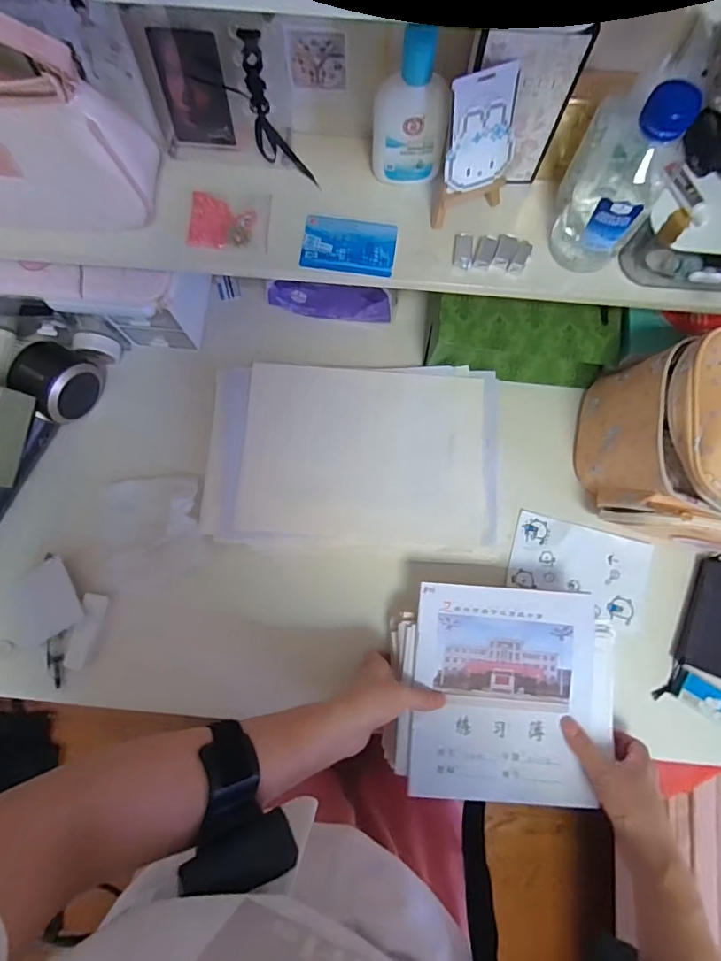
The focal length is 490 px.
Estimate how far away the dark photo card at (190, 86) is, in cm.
42.2
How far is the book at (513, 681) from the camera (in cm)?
46.6
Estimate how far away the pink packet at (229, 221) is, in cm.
46.0
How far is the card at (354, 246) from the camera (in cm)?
45.8
